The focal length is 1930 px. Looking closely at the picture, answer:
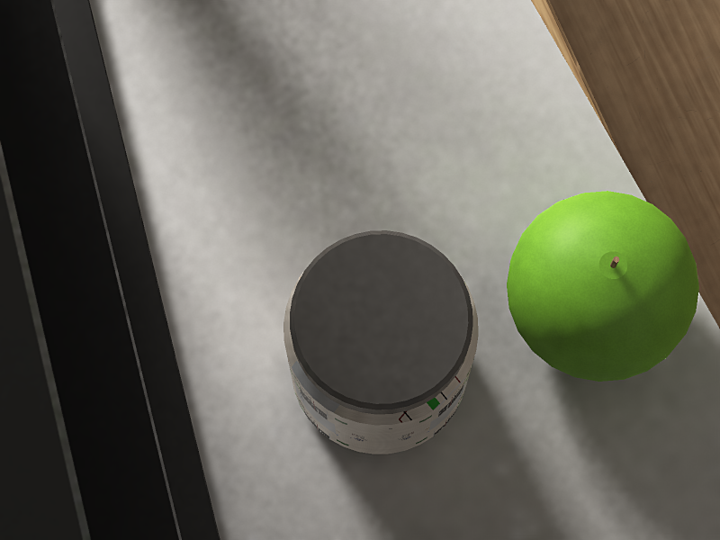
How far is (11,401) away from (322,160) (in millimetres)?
543

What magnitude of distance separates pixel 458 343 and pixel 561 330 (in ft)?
0.21

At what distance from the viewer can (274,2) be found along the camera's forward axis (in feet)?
2.97

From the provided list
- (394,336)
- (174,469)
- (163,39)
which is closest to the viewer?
(394,336)

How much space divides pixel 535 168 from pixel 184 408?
0.20 m

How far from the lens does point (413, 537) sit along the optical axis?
2.773ft

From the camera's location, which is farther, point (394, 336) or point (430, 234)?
point (430, 234)

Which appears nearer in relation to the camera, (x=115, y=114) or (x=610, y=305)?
(x=610, y=305)

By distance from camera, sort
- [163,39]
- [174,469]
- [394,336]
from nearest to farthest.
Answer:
[394,336] < [174,469] < [163,39]

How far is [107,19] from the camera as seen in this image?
90.3cm

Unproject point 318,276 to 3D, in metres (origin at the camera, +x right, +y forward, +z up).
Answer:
(-0.017, 0.763, -0.003)

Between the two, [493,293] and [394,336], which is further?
[493,293]

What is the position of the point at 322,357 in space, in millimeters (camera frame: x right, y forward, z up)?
(-15, 756, -34)

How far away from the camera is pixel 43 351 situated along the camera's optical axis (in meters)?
0.36

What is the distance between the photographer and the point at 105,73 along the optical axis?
885mm

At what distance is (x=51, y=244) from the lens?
2.004 feet

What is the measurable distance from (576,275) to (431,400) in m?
0.08

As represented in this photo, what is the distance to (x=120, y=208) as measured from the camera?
0.87 metres

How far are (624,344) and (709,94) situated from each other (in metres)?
0.87

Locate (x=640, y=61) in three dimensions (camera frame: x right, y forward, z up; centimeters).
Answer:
(23.8, 163.6, 17.7)

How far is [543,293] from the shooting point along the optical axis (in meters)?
0.80

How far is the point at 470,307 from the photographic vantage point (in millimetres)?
761

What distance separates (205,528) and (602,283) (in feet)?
0.66
